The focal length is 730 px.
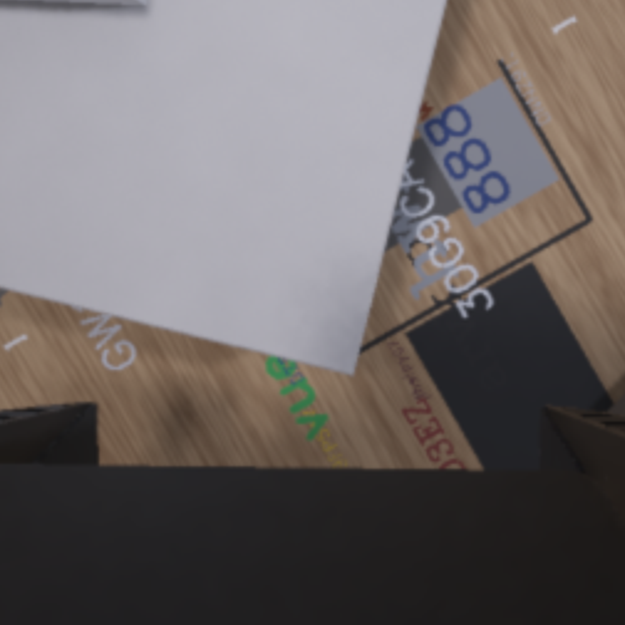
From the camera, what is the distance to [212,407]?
27.6 cm

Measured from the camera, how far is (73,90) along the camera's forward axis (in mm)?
185

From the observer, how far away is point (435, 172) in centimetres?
25.3

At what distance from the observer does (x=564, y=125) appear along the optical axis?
24.6 cm

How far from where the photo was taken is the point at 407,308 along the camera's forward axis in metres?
0.264

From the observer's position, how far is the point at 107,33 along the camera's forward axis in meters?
0.182

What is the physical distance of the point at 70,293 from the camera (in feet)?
0.647

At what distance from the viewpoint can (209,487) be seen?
0.083 m
